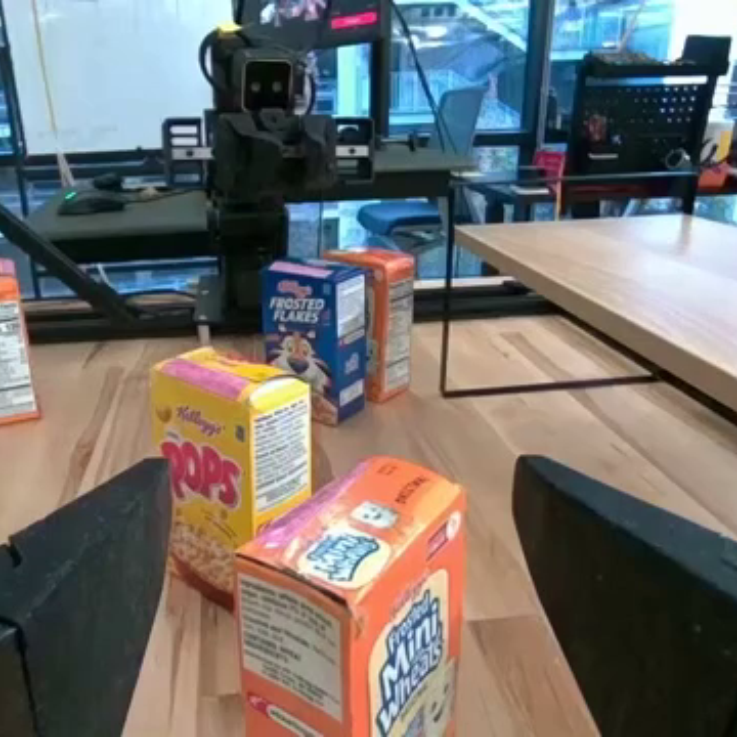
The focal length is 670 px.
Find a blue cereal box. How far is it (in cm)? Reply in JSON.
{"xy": [312, 289], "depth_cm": 49.8}
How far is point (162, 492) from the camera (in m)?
0.099
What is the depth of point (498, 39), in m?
3.490
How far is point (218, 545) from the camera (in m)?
0.334
